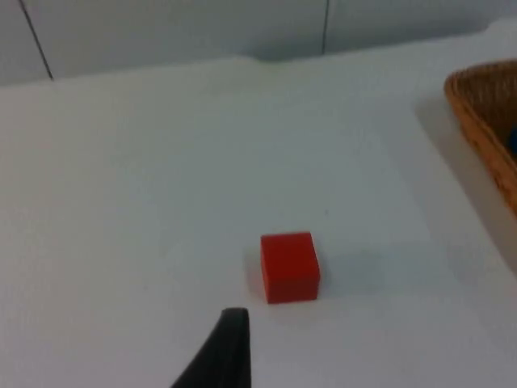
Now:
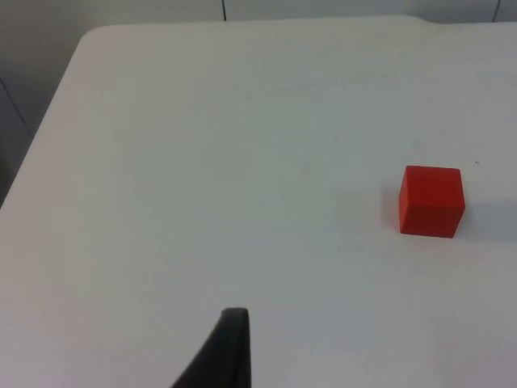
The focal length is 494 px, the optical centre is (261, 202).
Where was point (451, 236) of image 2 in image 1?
[315, 297]
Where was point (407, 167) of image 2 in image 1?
[262, 238]
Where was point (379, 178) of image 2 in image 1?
[238, 245]
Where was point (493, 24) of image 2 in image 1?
[324, 61]
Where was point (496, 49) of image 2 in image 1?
[330, 88]
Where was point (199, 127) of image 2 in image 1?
[35, 216]
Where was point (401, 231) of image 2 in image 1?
[268, 301]
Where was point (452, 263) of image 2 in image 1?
[319, 327]
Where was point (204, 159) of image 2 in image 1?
[46, 256]
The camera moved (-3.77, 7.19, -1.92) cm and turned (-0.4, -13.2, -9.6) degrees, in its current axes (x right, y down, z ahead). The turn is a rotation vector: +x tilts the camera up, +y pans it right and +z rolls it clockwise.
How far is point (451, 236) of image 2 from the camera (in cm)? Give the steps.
Same point in image 1: (315, 297)
Lens distortion: small
With the camera's turn undone = (315, 297) rotated by (0.4, 13.2, 9.6) degrees = (417, 316)
Disparity in y = 316 − 236 = 80 px
Pixels from centre = 316 − 202 = 114 px
Depth = (focal length × move down − pixels from centre × move ahead) / disparity = (494 × 7.19 − 114 × (-1.92)) / 80 = (3551.86 − (-218.88)) / 80 = 3770.74 / 80 = 47.1 cm
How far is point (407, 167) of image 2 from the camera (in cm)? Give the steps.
Same point in image 1: (262, 238)
Lens distortion: small
With the camera's turn undone = (262, 238) rotated by (0.4, 13.2, 9.6) degrees = (371, 245)
Disparity in y = 245 − 167 = 78 px
Pixels from centre = 245 − 202 = 43 px
Depth = (focal length × move down − pixels from centre × move ahead) / disparity = (494 × 7.19 − 43 × (-1.92)) / 78 = (3551.86 − (-82.56)) / 78 = 3634.42 / 78 = 46.6 cm
